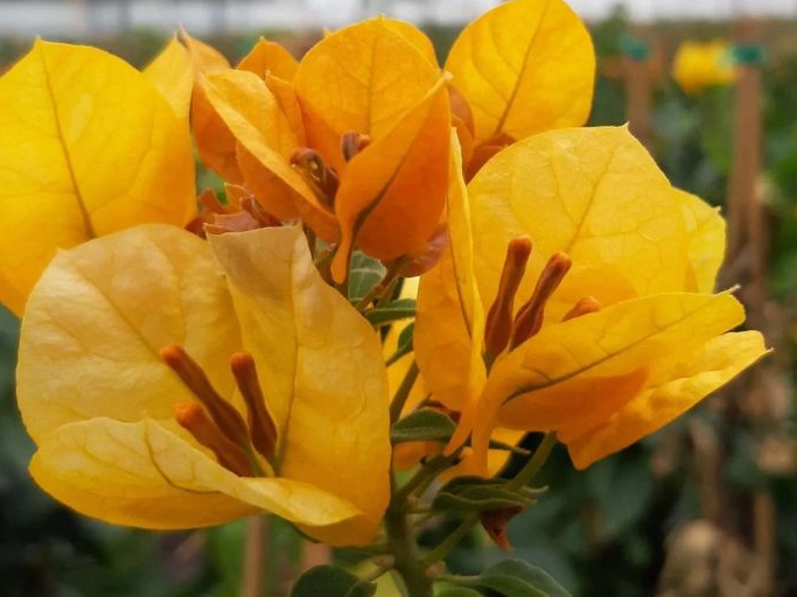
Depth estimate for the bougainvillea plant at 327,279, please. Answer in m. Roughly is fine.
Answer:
About 0.22 m.
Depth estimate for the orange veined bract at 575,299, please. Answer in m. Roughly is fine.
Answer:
About 0.22 m.
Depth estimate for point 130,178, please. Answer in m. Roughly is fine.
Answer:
About 0.22 m.
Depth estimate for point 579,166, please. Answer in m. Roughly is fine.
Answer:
About 0.22 m.
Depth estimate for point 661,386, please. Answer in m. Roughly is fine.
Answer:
About 0.21 m.
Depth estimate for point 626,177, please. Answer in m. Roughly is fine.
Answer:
About 0.22 m.
